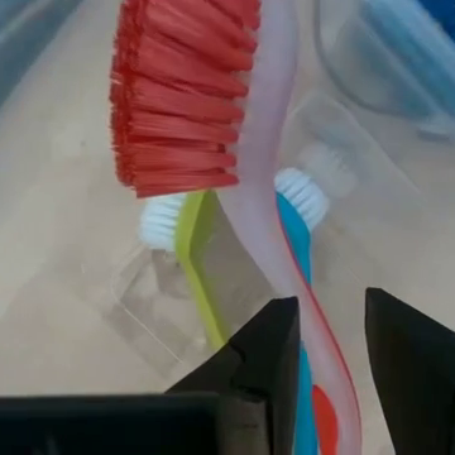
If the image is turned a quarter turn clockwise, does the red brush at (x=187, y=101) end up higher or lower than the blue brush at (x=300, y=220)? higher
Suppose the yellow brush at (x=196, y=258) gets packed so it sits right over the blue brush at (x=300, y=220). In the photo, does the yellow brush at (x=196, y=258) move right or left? right
